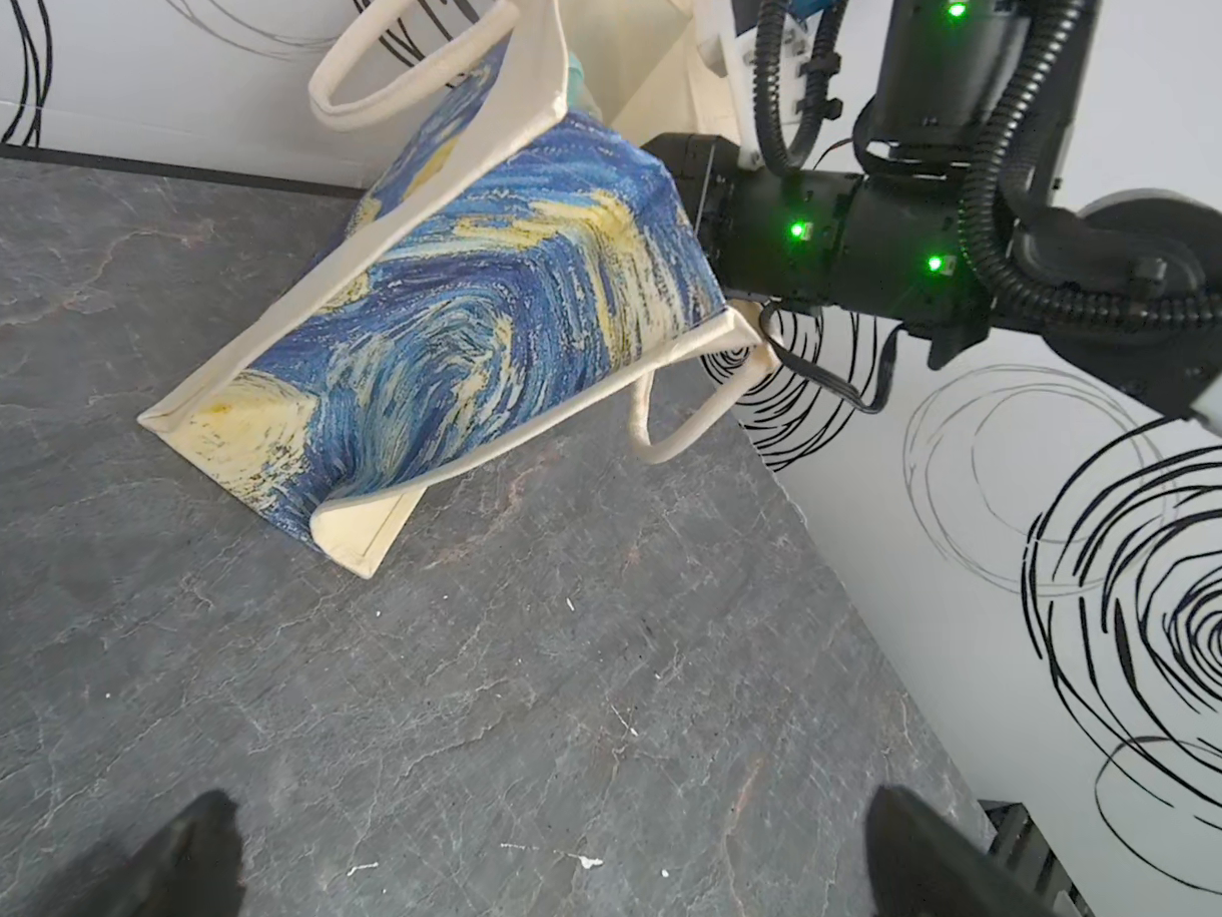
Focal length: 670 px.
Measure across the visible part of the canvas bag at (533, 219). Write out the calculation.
Physical size ≈ 38.7 cm
Opposite edges: (235, 494), (703, 63)
Size in pixels = √((703 - 235)² + (494 - 63)²) = 636 px
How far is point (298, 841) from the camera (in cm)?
32.1
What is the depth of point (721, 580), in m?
0.591
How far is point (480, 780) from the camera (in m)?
0.384
